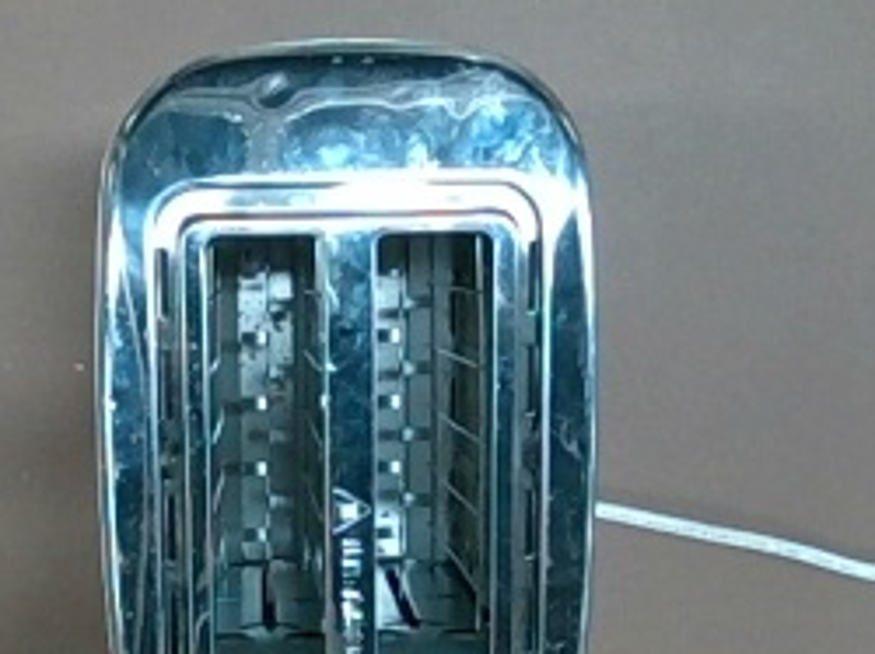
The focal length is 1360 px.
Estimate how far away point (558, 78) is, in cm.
58.1
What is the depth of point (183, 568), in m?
0.429
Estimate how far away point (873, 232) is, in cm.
58.8
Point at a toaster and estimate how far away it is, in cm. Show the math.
Pixel: (344, 477)
Edge pixels: (99, 438), (593, 438)
Size in pixels = 593 - 99 = 494 px
True size: about 15.5 cm
Depth = focal length * true size / size in pixels = 1360 * 15.5 / 494 = 42.7 cm
